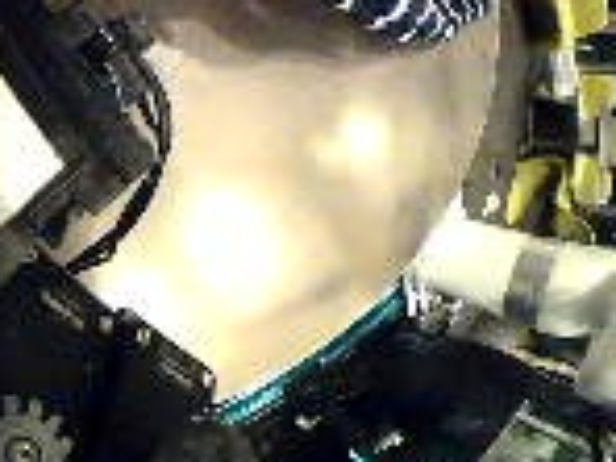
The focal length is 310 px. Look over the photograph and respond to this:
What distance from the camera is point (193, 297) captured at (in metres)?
0.171

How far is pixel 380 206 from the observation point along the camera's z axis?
0.793ft

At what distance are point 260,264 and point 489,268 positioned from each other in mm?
276

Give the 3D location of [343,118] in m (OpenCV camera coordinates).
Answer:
(0.025, -0.069, 0.195)

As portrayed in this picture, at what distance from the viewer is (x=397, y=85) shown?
21.9cm

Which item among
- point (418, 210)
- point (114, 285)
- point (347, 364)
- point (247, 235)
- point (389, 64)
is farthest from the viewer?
point (347, 364)

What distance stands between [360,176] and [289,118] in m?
0.071

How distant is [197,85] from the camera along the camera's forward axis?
0.133 meters

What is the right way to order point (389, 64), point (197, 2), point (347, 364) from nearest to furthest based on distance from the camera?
point (197, 2) < point (389, 64) < point (347, 364)

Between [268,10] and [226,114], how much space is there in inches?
2.51

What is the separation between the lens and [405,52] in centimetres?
21.7

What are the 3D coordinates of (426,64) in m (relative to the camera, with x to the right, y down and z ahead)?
(0.105, -0.128, 0.236)

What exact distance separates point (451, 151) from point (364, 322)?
0.217 meters

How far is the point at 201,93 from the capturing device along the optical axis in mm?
135

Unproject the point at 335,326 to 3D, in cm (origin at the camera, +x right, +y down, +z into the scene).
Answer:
(2.2, 7.4, 25.4)

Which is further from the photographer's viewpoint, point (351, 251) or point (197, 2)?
point (351, 251)

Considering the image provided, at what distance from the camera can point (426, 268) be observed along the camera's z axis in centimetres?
39.9

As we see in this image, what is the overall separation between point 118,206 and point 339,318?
0.600 ft

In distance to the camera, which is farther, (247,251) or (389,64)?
(389,64)

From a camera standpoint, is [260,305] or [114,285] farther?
[260,305]

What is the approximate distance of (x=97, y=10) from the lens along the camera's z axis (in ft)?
0.301

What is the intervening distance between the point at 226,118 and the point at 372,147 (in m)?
0.111

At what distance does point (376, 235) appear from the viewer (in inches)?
9.80
